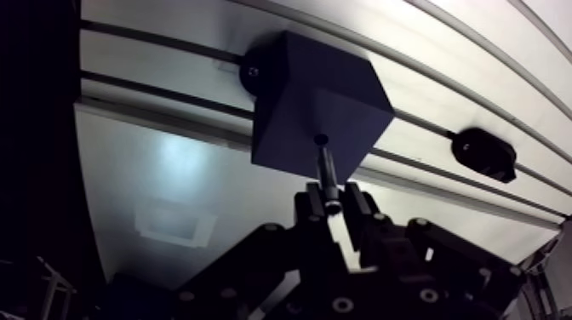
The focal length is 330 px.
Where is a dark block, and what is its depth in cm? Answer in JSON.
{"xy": [320, 97], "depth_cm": 19.0}
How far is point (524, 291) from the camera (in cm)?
158.8
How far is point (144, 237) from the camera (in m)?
0.418
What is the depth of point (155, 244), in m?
0.431
